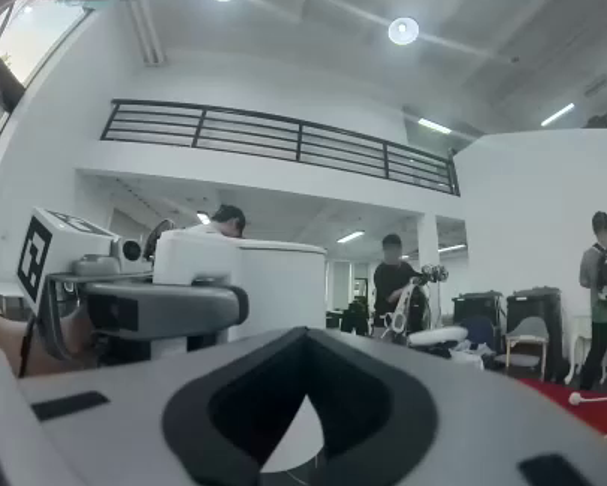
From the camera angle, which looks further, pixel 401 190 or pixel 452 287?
pixel 452 287

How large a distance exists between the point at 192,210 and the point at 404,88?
4685mm

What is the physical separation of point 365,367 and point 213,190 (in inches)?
140.47

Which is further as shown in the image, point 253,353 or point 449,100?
point 449,100

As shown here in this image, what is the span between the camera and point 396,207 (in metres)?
3.103

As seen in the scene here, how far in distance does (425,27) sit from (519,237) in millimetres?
3645

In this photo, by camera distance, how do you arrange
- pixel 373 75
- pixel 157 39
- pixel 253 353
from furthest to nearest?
pixel 373 75, pixel 157 39, pixel 253 353

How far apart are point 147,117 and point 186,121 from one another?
0.652 m

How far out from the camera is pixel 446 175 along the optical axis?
11.575 feet

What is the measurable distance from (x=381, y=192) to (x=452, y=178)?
1.669 m

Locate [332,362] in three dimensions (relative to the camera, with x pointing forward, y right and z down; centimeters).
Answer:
(9.0, 1.2, 5.1)

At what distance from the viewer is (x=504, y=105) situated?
11.341ft

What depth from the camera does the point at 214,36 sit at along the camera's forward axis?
2.694 meters

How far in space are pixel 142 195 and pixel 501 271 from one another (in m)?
5.861

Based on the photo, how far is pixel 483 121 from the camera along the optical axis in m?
3.888

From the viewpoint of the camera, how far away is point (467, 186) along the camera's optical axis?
3.202 meters

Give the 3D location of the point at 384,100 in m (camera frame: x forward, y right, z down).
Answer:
(3.564, 1.504, -2.645)

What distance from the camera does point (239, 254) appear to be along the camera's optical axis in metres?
0.182

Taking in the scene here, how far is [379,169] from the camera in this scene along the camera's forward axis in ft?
10.880

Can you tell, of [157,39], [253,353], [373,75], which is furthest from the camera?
[373,75]

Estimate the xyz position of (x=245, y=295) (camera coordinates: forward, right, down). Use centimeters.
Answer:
(15.7, -4.1, 3.7)

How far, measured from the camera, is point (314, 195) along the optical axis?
2.900m
